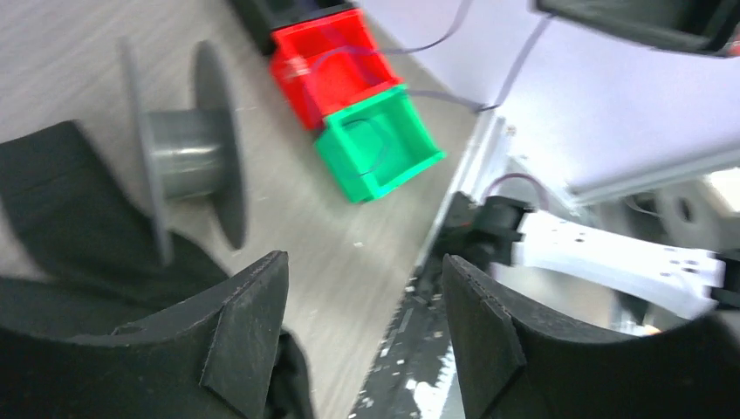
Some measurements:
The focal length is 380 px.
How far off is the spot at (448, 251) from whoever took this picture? 570 mm
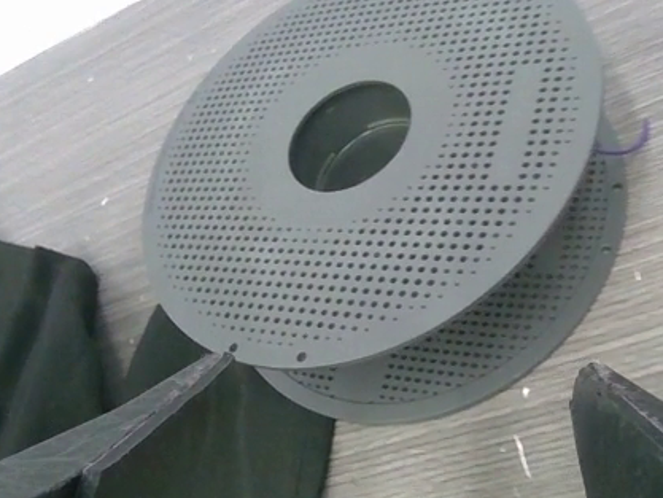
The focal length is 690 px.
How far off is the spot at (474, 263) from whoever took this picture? 218 mm
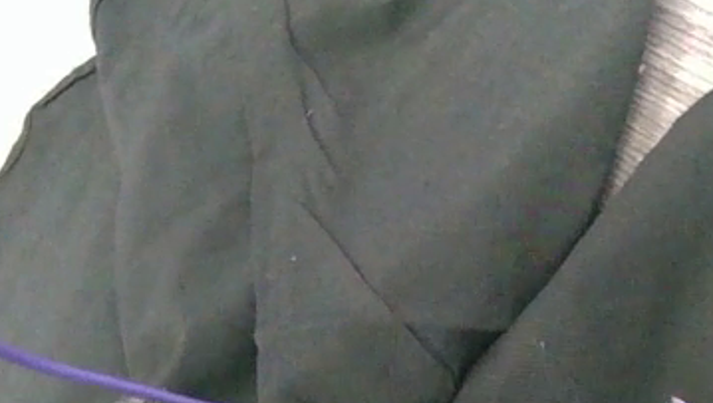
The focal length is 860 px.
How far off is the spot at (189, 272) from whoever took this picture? 246 mm
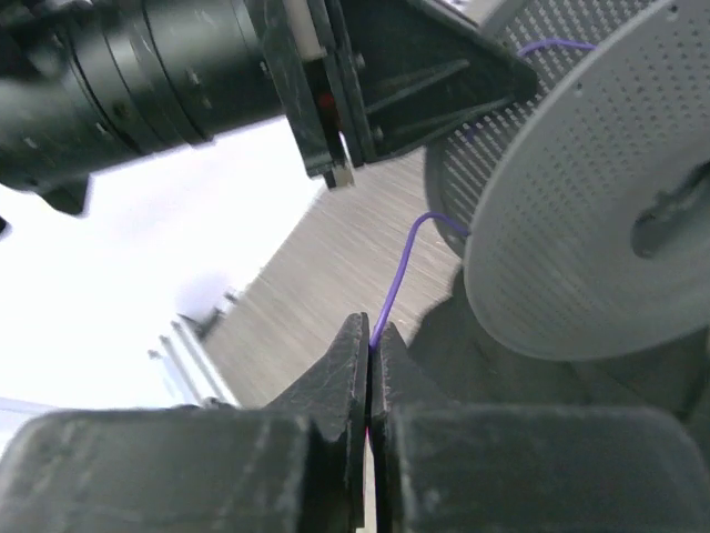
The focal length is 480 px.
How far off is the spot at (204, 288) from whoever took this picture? 800 mm
